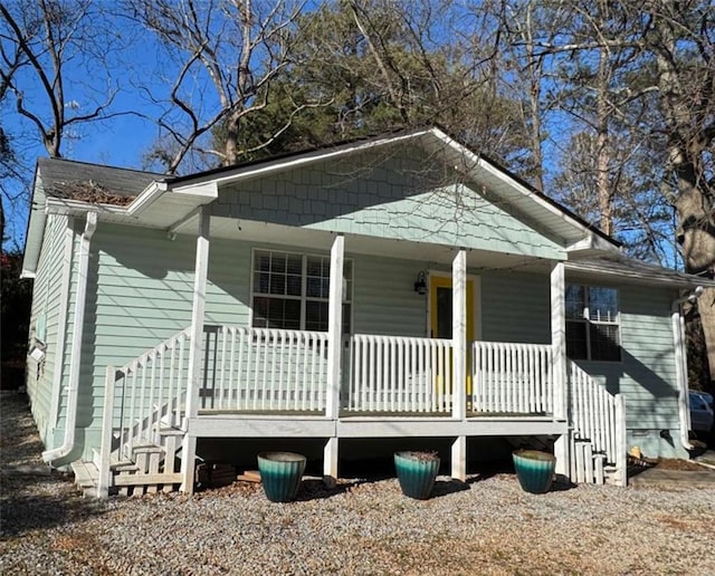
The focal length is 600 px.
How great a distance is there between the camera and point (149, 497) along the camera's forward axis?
6402 mm

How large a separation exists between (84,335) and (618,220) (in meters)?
21.2

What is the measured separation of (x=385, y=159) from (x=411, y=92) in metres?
3.91

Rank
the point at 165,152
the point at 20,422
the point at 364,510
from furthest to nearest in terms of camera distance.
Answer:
the point at 165,152 > the point at 20,422 > the point at 364,510

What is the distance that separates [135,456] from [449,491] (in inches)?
151

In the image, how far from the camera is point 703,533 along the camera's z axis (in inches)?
250

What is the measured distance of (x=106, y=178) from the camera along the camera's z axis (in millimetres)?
9469

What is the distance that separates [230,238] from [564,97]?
23.0 ft

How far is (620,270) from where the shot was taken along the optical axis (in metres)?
11.8

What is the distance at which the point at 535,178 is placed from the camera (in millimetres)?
17891

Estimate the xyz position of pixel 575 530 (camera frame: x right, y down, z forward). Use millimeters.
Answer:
(2252, 2505, 6191)

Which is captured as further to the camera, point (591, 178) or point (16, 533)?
point (591, 178)

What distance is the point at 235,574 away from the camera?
448cm

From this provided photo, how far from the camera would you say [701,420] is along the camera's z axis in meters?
16.8

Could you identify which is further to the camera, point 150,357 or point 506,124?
point 506,124

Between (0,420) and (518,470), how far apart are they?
9976 millimetres

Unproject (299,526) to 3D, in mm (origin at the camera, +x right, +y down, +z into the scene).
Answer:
(-552, 2290, 5766)

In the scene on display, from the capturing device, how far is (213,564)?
4.65m

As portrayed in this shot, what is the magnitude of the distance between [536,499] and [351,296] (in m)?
4.03

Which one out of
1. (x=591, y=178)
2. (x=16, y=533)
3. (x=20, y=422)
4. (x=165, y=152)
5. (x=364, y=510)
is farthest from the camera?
(x=165, y=152)

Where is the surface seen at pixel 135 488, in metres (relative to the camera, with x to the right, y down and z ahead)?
(-2.40, 2.17, 6.51)

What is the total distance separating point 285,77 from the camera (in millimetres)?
20547

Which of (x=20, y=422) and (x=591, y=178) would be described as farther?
(x=591, y=178)
